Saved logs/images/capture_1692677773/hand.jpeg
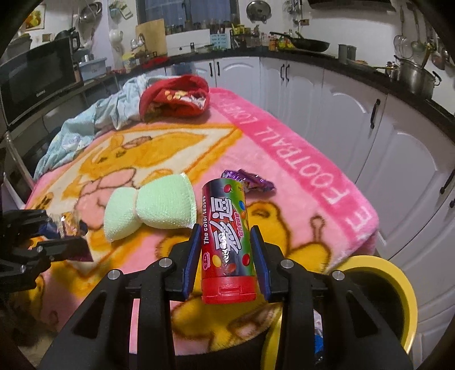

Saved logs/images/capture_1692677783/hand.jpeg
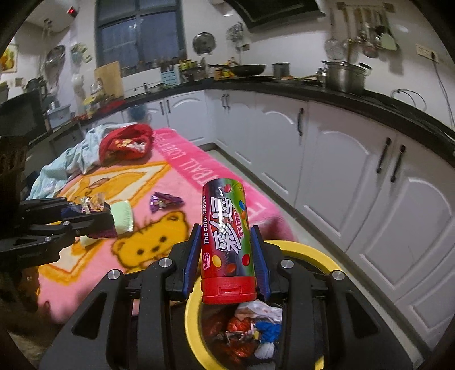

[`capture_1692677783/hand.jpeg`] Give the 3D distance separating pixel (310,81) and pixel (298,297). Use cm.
The distance is about 110.3 cm.

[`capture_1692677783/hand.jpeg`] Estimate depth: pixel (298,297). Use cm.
5.5 cm from the camera.

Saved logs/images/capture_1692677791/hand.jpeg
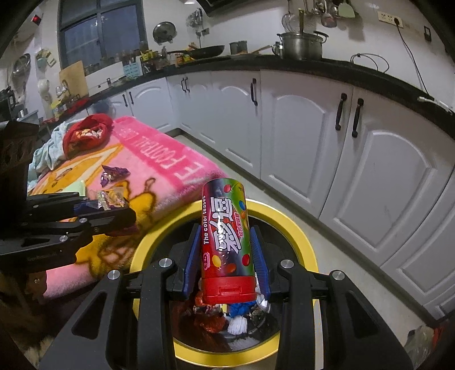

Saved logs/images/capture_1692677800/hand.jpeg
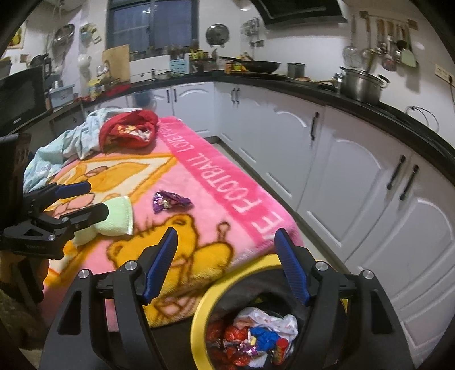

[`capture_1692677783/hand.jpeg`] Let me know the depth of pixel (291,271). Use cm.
Its depth is about 7.2 cm.

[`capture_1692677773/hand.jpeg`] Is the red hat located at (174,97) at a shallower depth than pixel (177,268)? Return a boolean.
false

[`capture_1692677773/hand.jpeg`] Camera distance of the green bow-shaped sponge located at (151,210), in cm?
Somewhere near 18.7 cm.

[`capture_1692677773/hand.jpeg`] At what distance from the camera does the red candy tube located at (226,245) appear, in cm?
It's 10.1 cm away.

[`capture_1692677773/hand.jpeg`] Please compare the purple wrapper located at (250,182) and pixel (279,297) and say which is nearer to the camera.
The nearer one is pixel (279,297).

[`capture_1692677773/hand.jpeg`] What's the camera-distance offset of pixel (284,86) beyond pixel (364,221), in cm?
Depth difference is 86.9 cm.

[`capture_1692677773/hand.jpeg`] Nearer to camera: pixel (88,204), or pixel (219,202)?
Pixel (219,202) is nearer the lens.

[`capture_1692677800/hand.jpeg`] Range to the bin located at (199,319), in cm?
Close to 19.0 cm.

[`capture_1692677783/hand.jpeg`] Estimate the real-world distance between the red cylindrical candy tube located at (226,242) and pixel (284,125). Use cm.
About 81.1 cm apart.

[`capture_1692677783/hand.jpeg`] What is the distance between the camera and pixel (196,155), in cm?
Somewhere near 53.2 cm.

